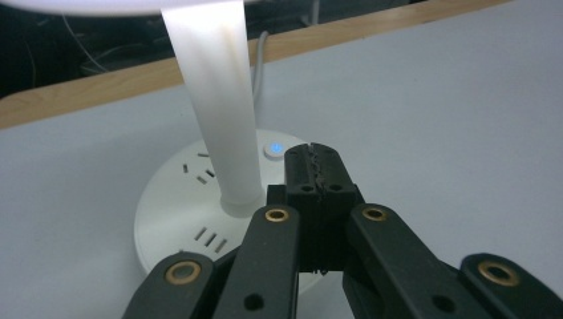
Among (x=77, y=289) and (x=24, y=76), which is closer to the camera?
(x=77, y=289)

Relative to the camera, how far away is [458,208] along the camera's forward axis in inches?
7.25

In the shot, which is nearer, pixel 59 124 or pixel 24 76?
pixel 59 124

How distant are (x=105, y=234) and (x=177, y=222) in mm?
62

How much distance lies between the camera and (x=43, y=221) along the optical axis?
0.181 metres

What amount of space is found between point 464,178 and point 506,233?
0.140 ft

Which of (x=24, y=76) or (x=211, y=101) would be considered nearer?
(x=211, y=101)

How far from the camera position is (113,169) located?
20.9 cm

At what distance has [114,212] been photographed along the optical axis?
0.186m

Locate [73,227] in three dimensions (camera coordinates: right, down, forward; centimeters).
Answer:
(-12.9, 4.2, 17.8)

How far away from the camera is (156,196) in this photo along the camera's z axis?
0.521 feet

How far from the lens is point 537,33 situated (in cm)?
34.5

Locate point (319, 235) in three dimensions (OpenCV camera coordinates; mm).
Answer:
(10, 20, 77)

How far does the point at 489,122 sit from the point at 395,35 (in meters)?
0.163

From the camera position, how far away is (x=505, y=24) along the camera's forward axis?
362 mm

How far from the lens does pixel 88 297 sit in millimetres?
151

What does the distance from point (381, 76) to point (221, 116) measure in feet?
0.758

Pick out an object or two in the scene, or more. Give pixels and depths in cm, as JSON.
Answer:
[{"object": "small lit blue button", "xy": [274, 148], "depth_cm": 17.8}]
